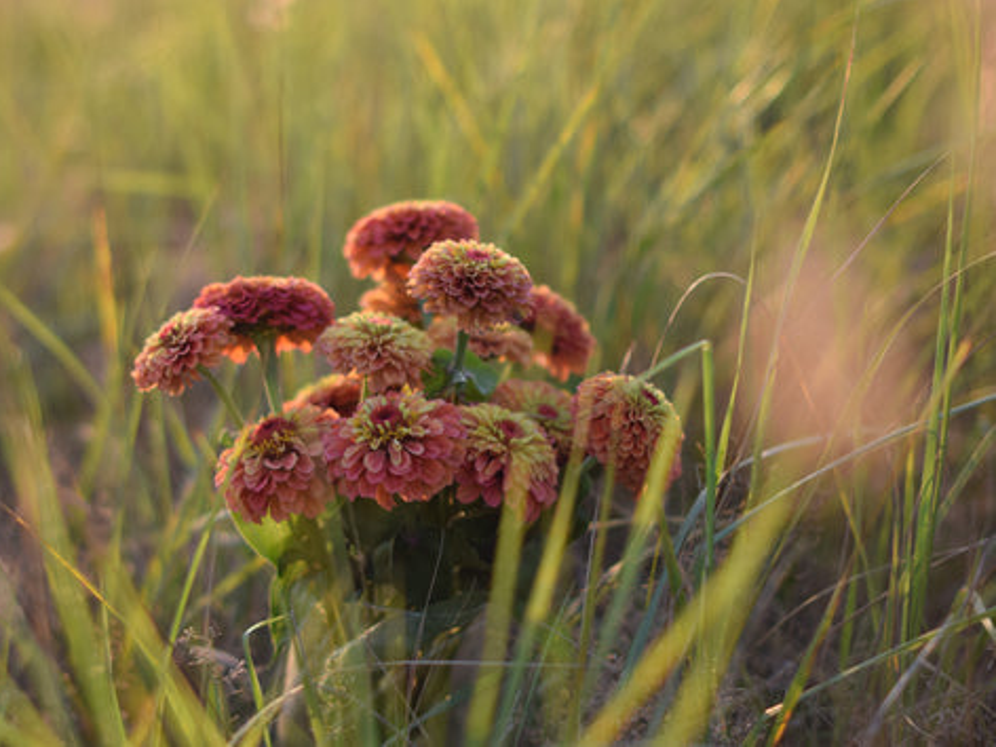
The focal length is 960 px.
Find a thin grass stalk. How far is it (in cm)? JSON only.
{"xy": [798, 264], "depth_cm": 41.2}
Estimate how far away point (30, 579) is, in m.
0.605
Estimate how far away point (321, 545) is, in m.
0.416
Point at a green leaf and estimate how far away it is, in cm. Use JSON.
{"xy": [264, 537], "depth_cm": 42.1}
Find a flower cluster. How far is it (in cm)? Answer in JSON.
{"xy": [412, 378], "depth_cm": 40.2}
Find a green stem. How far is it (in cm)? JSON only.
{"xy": [271, 374], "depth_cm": 44.8}
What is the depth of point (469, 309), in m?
0.389
